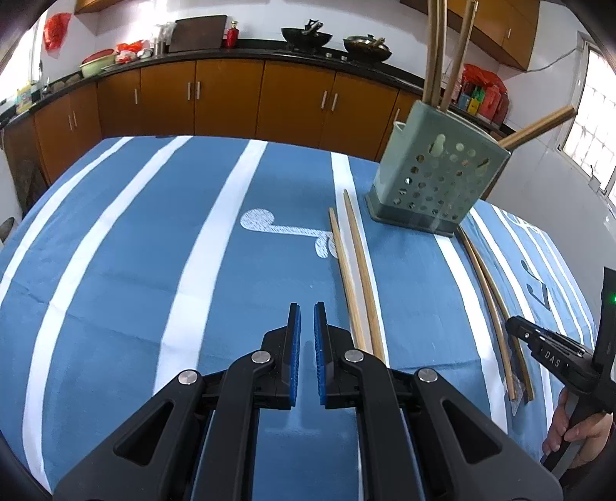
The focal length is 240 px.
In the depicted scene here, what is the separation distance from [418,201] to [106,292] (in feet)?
1.04

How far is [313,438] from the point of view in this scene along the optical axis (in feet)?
0.36

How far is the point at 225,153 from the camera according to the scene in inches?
12.01

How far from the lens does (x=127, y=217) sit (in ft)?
0.63

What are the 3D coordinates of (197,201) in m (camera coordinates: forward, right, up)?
(0.228, -0.115, 0.051)

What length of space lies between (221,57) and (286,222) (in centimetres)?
124.6

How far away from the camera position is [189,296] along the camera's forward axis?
0.516 ft

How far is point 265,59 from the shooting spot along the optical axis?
0.92 meters

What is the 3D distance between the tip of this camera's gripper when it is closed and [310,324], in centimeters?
3.8

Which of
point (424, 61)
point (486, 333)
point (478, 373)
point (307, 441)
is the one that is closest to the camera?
point (307, 441)

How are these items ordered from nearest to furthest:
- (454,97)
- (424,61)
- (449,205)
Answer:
(449,205), (424,61), (454,97)

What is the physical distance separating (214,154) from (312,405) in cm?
32.0

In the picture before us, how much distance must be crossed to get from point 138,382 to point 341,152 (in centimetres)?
147.3

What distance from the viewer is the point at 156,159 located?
271 mm

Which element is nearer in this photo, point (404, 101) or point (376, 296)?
point (376, 296)

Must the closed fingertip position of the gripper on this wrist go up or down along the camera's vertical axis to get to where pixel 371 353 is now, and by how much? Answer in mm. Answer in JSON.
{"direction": "down", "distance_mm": 39}

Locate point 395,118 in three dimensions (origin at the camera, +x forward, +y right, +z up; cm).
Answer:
(119.4, 52.5, 78.3)

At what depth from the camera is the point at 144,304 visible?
14.2 cm

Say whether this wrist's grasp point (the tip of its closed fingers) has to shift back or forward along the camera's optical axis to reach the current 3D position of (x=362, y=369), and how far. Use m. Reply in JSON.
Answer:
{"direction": "back", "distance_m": 0.063}

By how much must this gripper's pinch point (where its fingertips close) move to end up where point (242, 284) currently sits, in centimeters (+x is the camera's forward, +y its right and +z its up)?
(4.4, -4.9, 0.9)

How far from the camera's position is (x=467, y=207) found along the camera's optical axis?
0.24m

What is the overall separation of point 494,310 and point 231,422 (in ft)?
0.90

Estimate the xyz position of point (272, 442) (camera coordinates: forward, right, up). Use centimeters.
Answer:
(10.4, -2.0, -11.1)

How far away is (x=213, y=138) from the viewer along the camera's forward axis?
13.11 inches

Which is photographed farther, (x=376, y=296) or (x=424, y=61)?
(x=424, y=61)

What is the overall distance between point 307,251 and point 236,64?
1252 millimetres

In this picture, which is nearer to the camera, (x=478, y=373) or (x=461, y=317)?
(x=478, y=373)
